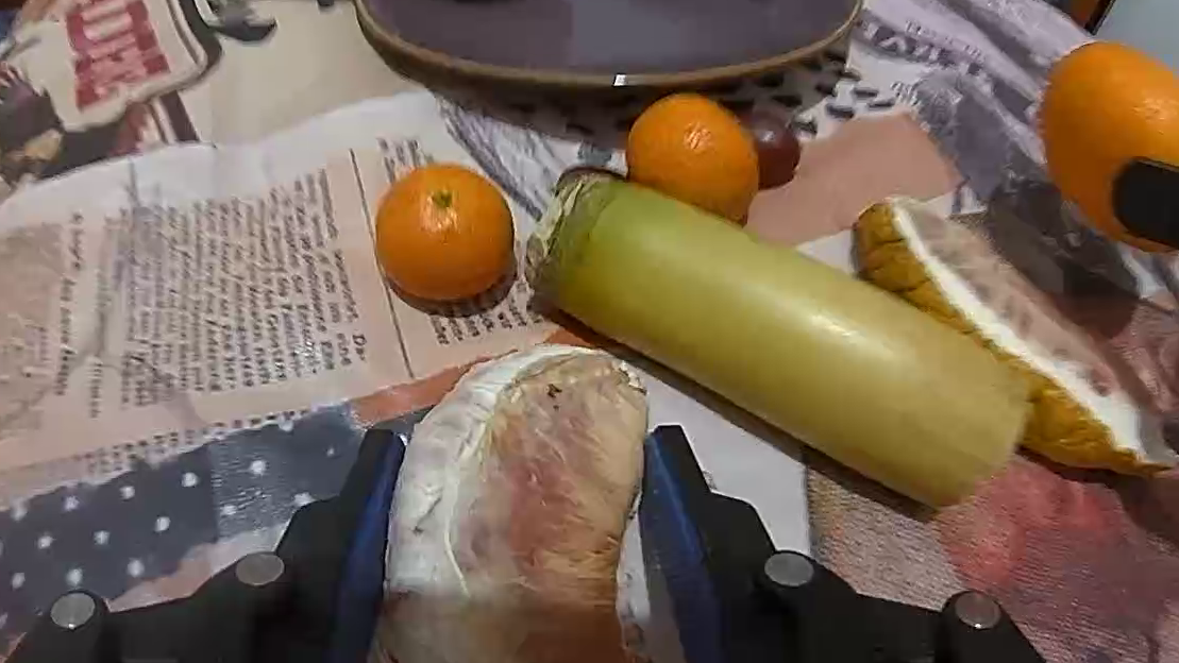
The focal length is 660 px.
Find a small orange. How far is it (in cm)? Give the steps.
Pixel: (440, 225)
Edge pixels: (375, 232), (512, 232)
Size in pixels = 512 - 375 = 137 px
Real size ≈ 3.2 cm
Distance = focal length · real size / size in pixels = 660 · 3.2 / 137 = 15.4 cm
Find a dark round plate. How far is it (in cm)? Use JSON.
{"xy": [618, 19], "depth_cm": 22.0}
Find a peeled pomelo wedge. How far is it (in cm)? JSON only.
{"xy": [937, 273], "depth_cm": 13.2}
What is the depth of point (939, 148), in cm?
18.6
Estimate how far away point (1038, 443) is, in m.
0.12
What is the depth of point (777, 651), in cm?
6.4
